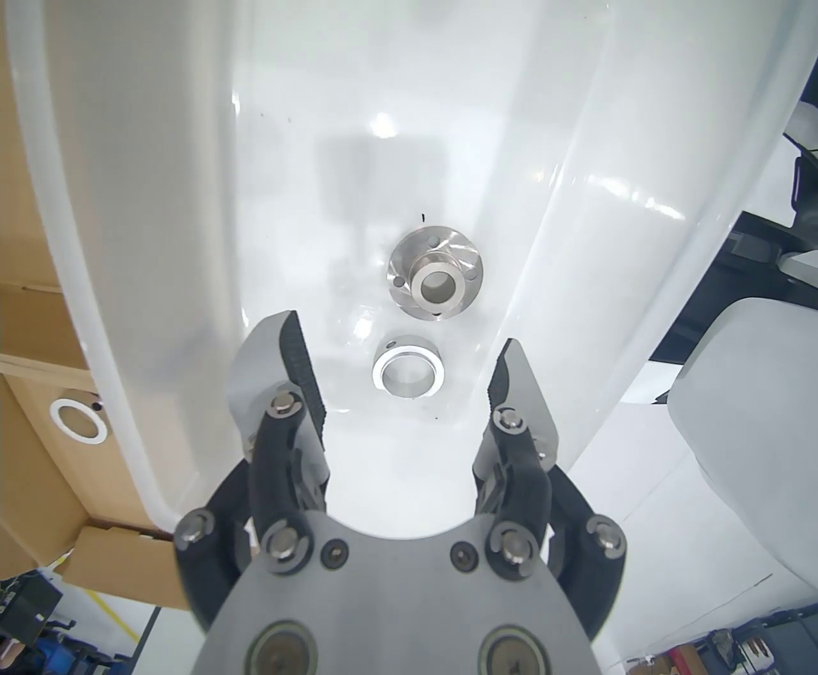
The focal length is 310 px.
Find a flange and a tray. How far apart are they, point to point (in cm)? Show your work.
Flange: pixel (436, 285), depth ≈ 17.0 cm
Tray: pixel (96, 256), depth ≈ 9.3 cm
Difference across the image ≈ 11.9 cm
Depth difference = 17.0 − 9.3 = 7.7 cm
Distance = √(difference across the image² + depth difference²) = √(11.9² + 7.7²) = 14.2 cm
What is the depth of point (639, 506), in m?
1.504
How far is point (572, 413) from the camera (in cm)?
13.6
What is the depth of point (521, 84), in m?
0.142
